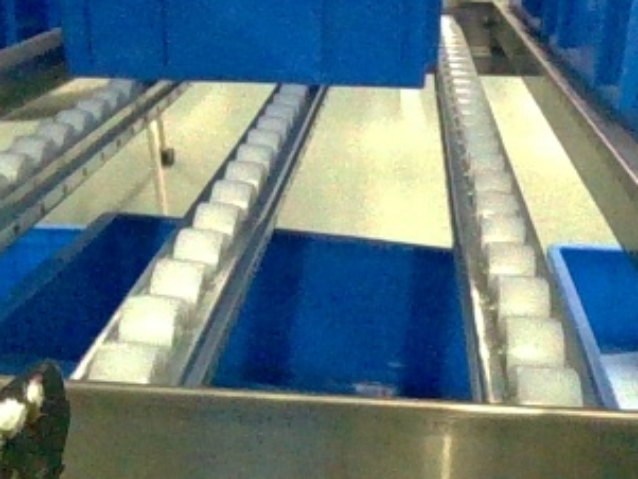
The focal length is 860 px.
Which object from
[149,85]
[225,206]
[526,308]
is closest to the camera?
[526,308]

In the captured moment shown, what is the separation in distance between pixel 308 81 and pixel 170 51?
121mm

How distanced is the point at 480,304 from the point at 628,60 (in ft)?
0.659

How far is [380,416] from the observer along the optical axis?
24.2 centimetres

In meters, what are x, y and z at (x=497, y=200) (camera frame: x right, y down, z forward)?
(0.096, -0.021, 0.456)

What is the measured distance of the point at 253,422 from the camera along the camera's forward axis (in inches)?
9.78

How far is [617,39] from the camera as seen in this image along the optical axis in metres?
0.531

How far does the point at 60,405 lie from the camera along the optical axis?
0.328ft

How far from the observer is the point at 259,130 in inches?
22.96

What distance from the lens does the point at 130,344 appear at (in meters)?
0.322

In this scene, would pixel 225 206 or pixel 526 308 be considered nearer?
pixel 526 308

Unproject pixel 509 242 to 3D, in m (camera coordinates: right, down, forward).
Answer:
(0.091, 0.001, 0.404)

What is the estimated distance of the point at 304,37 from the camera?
69.3 cm

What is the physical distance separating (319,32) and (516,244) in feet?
1.142

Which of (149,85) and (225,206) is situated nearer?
(225,206)

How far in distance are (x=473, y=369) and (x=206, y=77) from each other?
0.451 metres

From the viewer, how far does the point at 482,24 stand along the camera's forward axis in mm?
1149

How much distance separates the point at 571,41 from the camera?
669 millimetres

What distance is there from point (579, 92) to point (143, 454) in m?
0.465

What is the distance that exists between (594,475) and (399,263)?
0.733m

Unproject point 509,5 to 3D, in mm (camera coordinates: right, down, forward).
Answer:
(247, -304, 1077)

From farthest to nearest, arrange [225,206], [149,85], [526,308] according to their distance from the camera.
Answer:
[149,85]
[225,206]
[526,308]
